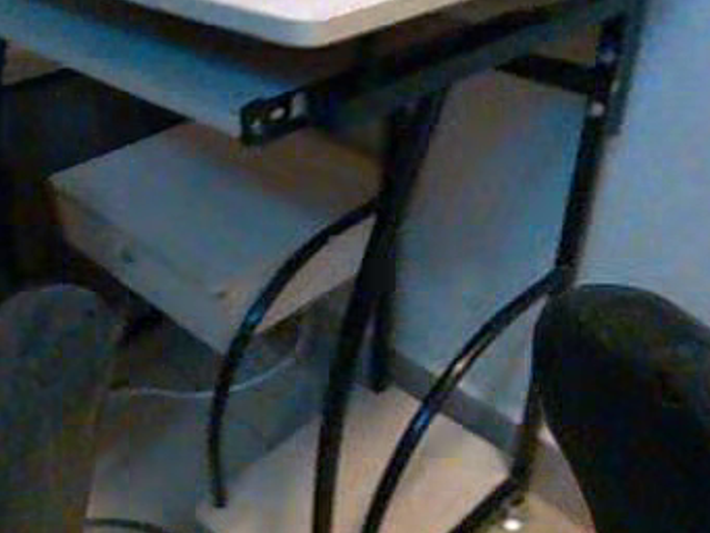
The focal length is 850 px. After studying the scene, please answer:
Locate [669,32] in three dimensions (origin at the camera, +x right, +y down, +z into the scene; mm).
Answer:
(257, -193, 715)

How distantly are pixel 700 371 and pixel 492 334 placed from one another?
0.685 m

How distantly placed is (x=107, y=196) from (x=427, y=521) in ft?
1.665

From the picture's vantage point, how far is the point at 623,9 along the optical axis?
665 mm

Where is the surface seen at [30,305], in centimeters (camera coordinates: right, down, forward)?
(-3.4, 0.4, 8.4)

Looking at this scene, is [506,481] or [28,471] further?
[506,481]

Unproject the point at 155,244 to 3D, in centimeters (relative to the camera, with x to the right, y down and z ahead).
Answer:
(-21.2, -2.3, 86.5)

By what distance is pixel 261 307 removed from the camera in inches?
32.00

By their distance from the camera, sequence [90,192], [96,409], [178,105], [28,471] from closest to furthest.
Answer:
[28,471], [96,409], [178,105], [90,192]

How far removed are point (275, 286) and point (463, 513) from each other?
33.5 centimetres

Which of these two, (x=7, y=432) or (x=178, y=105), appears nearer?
(x=7, y=432)

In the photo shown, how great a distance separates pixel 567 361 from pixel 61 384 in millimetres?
53

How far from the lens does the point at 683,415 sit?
0.252 feet

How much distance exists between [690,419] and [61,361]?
0.187 feet

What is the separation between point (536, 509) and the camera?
3.300ft

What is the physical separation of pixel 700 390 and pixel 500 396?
966mm

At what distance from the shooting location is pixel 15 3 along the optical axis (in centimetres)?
63.6

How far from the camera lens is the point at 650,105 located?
753 millimetres

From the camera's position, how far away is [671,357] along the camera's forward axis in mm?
80

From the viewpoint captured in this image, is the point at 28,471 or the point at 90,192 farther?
the point at 90,192

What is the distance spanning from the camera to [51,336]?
0.264 feet

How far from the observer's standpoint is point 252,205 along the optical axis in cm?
91.8

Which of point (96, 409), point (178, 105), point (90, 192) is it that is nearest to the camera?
point (96, 409)
